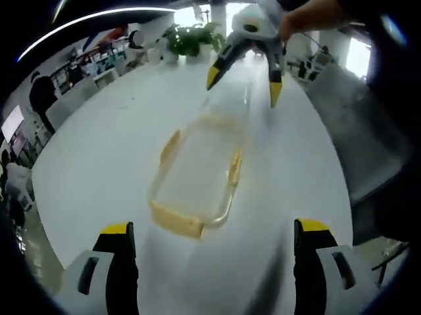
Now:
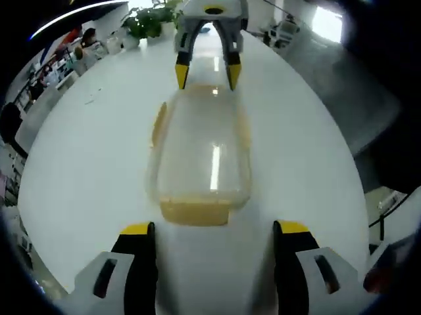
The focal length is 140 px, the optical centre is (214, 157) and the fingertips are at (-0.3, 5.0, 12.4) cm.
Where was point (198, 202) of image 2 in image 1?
[177, 214]
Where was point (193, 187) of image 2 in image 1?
[182, 203]
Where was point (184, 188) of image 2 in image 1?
[174, 202]
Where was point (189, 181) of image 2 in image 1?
[181, 198]
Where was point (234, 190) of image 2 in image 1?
[210, 212]
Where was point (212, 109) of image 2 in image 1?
[221, 142]
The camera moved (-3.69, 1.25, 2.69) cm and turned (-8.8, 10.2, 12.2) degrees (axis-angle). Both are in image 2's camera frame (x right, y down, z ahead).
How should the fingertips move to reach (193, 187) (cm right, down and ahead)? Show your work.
In image 1: (182, 203)
Lens distortion: small
Without the rotation = (182, 203) rotated by (8.8, -10.2, -12.2) degrees = (165, 190)
Shift in x = 165 - 193 = -28 px
Pixels from centre = 165 - 214 = -49 px
Depth = (focal length * move right - pixels from centre * move ahead) / shift = (140 * (-3.69) - (-49) * 2.69) / (-28) = (-516.6 - (-131.81)) / (-28) = -384.79 / (-28) = 13.7 cm
Right of the camera = (x - centre x) * depth / focal length = (193 - 214) * 13.7 / 140 = -2.1 cm
Down from the camera = (y - centre y) * depth / focal length = (187 - 157) * 13.7 / 140 = 2.9 cm
From the fingertips = (right, down, depth) - fingertips = (-2.1, 2.9, 13.7) - (-0.3, 5.0, 12.4) = (-1.8, -2.1, 1.3) cm
Would the fingertips close on that exact spot? no
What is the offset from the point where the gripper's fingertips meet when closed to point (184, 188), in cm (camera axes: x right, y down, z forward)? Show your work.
In image 1: (174, 202)
Lens distortion: small
Without the rotation = (174, 202) rotated by (8.8, -10.2, -12.2) degrees = (157, 191)
Shift in x = 157 - 184 = -27 px
Pixels from centre = 157 - 214 = -57 px
Depth = (focal length * move right - pixels from centre * move ahead) / shift = (140 * (-3.69) - (-57) * 2.69) / (-27) = (-516.6 - (-153.33)) / (-27) = -363.27 / (-27) = 13.5 cm
Right of the camera ~ -3.0 cm
Down from the camera ~ 3.1 cm
From the fingertips = (right, down, depth) - fingertips = (-3.0, 3.1, 13.5) - (-0.3, 5.0, 12.4) = (-2.7, -1.9, 1.1) cm
Would the fingertips close on that exact spot? no
